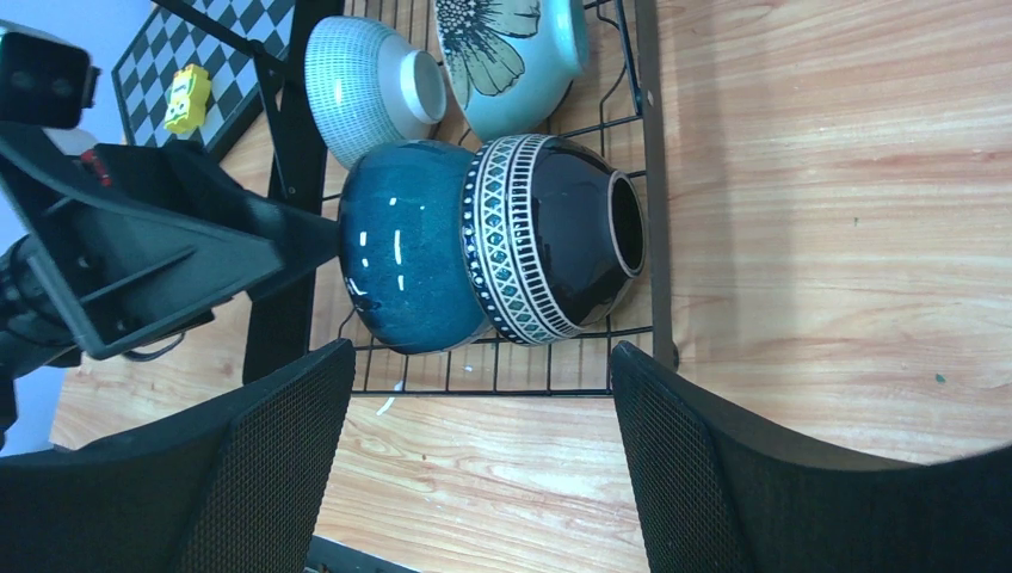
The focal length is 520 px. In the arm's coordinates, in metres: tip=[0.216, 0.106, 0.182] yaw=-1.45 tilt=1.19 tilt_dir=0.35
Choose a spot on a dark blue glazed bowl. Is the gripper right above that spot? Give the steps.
Dark blue glazed bowl: pixel (399, 220)
Where the gripper would land: (642, 387)
Gap right in the picture ≈ -0.073 m
Gap up in the picture ≈ 0.070 m
Picture right, in the arm's axes = (cos(yaw), sin(yaw)) = (cos(-1.45), sin(-1.45)) = (0.121, -0.993)
Picture up, in the arm's axes = (-sin(yaw), cos(yaw)) = (0.993, 0.121)
Move = gap right × picture right + gap up × picture up = -0.073 × (0.121, -0.993) + 0.070 × (0.993, 0.121) = (0.061, 0.081) m
Goal = tip + move = (0.216, 0.106) + (0.061, 0.081) = (0.277, 0.187) m
Distance to move = √(0.061² + 0.081²) = 0.101 m
Lined up (within 0.02 m)? 0.101 ≥ 0.02, so no
